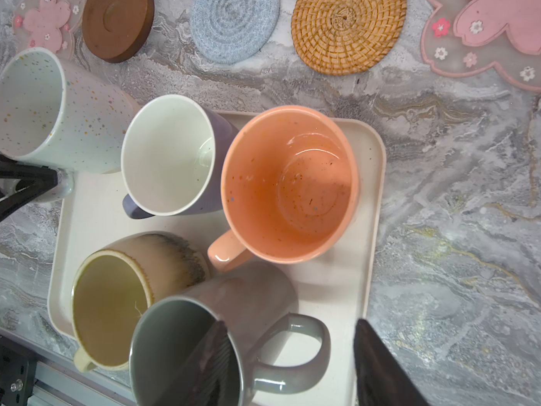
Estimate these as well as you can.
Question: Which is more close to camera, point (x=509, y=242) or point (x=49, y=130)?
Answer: Point (x=509, y=242).

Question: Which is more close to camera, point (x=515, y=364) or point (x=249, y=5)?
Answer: Point (x=515, y=364).

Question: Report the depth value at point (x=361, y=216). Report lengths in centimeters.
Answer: ~23.0 centimetres.

